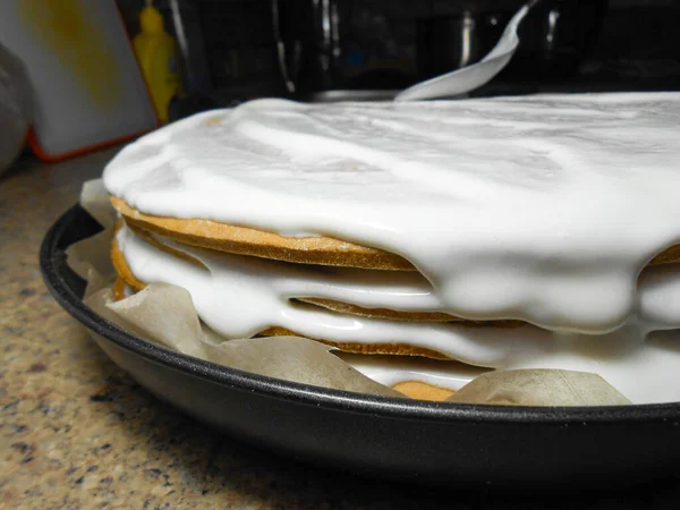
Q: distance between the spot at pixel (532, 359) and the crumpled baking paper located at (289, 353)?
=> 3 inches
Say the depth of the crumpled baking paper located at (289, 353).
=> 11 inches
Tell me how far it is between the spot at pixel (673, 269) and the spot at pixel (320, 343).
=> 4 inches
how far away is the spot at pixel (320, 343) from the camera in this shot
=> 11 inches
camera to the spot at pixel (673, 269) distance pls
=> 11 inches
